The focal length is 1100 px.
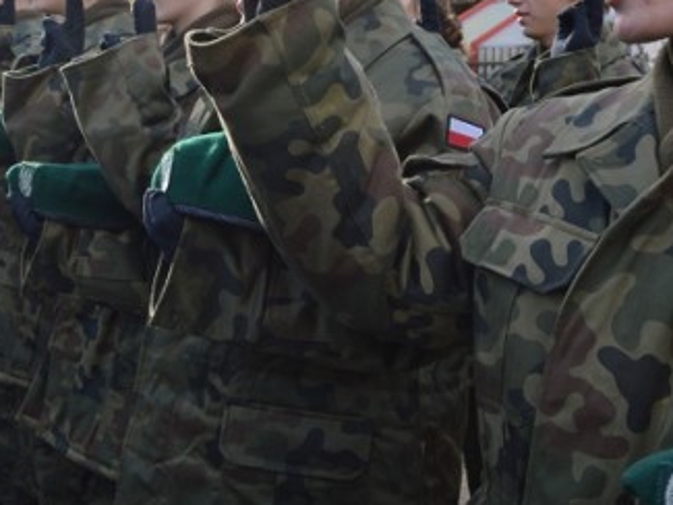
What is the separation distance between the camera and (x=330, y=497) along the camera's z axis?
218cm

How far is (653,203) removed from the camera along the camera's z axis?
1364 mm

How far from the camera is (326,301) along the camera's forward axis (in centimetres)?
173

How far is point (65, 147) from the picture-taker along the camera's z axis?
11.0 ft

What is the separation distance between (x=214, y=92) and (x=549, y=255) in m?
0.55

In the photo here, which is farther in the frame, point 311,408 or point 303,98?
point 311,408

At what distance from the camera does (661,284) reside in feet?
4.44

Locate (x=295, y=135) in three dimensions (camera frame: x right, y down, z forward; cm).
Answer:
(-6, -17, 160)

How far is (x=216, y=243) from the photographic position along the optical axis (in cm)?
216

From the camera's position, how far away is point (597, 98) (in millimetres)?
1657

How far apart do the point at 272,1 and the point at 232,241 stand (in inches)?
24.5

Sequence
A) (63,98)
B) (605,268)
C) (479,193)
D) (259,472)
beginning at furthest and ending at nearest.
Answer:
(63,98) > (259,472) > (479,193) > (605,268)

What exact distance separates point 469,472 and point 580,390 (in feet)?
6.16

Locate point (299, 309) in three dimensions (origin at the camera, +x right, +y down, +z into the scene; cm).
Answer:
(-7, 11, 209)

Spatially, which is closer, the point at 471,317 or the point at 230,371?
the point at 471,317

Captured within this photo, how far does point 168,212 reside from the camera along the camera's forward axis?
2.20 m

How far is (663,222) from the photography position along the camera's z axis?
4.51ft

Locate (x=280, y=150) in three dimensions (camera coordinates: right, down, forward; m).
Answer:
(-0.08, -0.15, 1.61)

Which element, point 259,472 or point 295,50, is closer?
point 295,50

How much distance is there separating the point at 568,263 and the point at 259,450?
928 millimetres

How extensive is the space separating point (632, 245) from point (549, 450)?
0.93 ft

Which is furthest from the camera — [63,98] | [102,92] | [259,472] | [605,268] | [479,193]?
[63,98]

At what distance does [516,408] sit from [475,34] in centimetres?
1221
